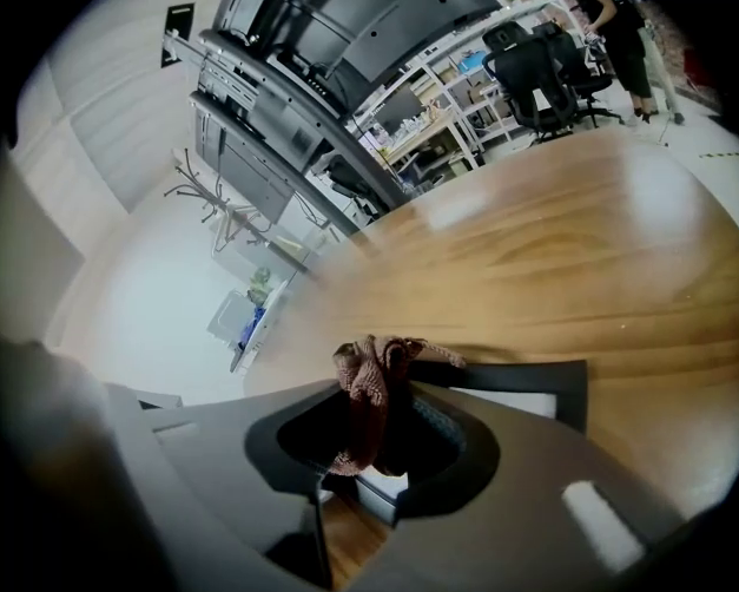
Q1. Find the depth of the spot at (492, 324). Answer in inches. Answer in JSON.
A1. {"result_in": 4.5}

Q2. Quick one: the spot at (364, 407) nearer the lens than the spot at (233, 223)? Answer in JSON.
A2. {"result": true}

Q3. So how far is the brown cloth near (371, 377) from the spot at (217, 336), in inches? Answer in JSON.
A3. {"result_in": 48.3}

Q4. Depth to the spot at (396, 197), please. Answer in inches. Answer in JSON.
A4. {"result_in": 16.0}

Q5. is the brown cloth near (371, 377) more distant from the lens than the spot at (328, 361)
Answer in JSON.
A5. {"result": false}

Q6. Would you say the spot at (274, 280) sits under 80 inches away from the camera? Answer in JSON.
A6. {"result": true}

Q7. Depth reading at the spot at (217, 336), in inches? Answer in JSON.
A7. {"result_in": 34.7}

